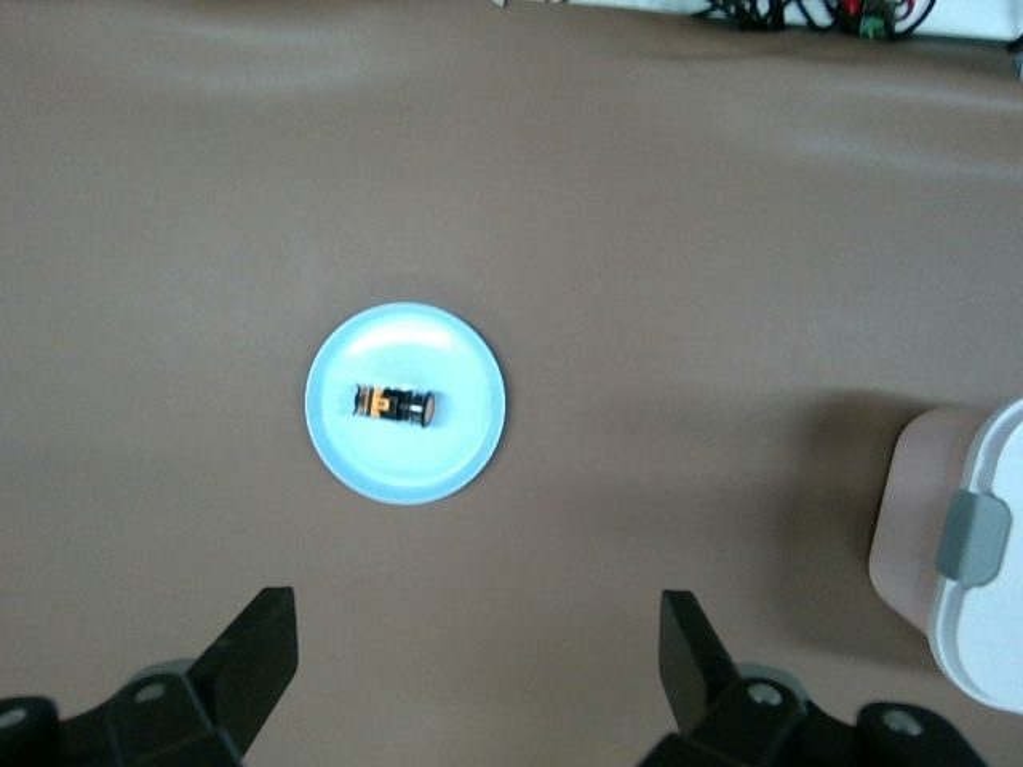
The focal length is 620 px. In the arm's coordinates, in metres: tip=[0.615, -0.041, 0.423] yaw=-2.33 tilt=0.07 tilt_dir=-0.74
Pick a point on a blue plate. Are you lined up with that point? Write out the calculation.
Blue plate: at (417, 347)
Going straight down, the gripper lands at: (507, 448)
Offset right in the image: about -0.082 m
Offset up in the image: about 0.097 m
Image right, in the arm's axes = (cos(yaw), sin(yaw)) = (cos(-2.33), sin(-2.33)) = (-0.688, -0.725)
Image up, in the arm's axes = (-sin(yaw), cos(yaw)) = (0.725, -0.688)
Move = offset right * image right + offset up * image up = -0.082 * (-0.688, -0.725) + 0.097 * (0.725, -0.688) = (0.127, -0.007) m
Target = tip + move = (0.615, -0.041) + (0.127, -0.007) = (0.742, -0.048) m
Length of the move = sqrt(0.127^2 + (-0.007)^2) = 0.127 m
Lined up (within 0.02 m)? 0.127 >= 0.02, so no
